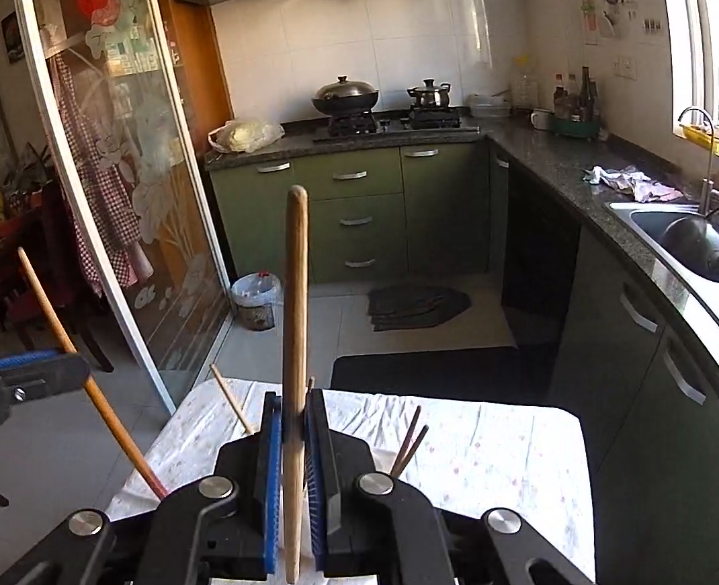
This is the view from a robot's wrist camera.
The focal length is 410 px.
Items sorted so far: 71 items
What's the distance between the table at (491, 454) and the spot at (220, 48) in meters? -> 2.29 m
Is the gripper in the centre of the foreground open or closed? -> Closed around an object
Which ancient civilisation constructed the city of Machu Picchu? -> Machu Picchu was constructed by the Inca civilisation.
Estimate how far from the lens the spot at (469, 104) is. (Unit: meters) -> 2.02 m
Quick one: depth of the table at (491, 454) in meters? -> 0.47 m
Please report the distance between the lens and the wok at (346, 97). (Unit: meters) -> 1.73 m
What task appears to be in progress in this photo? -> Slender wooden sticks resembling chopsticks appear to be being picked up and handled over a cloth-covered table.
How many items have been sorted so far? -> 71 items
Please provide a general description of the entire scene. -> The photo shows a kitchen with green cabinets, dark countertops, a stove holding lidded cookware, and a sink on the right. In the foreground, a table is covered with a white patterned cloth, and a black gripper is positioned above it. A glass door with a floral design stands on the left.
